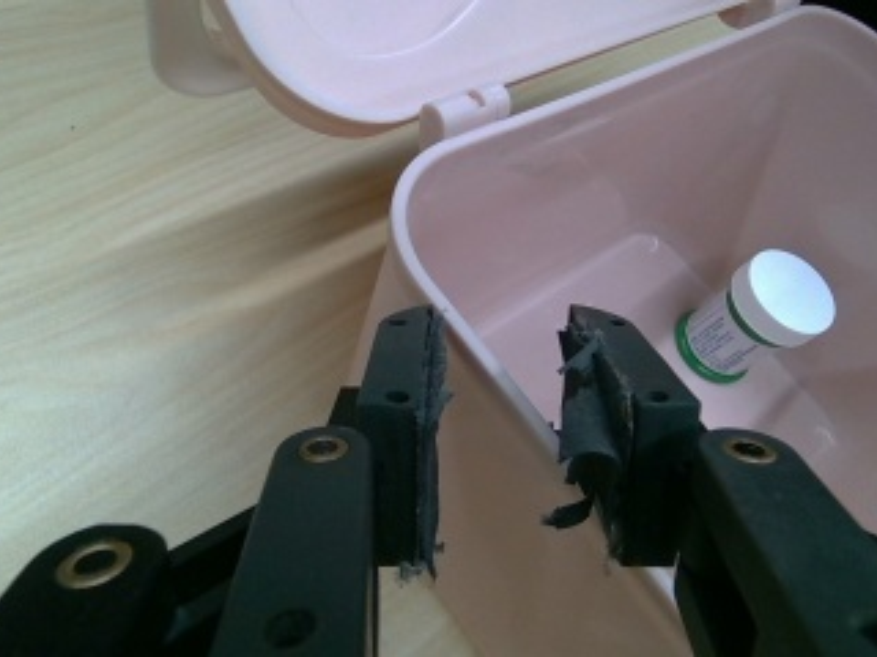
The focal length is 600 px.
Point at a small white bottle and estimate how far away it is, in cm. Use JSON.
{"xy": [774, 310], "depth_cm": 23.6}
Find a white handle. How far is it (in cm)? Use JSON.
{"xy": [195, 67], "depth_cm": 15.9}
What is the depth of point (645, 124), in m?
0.188
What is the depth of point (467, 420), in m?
0.100
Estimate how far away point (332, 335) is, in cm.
23.7
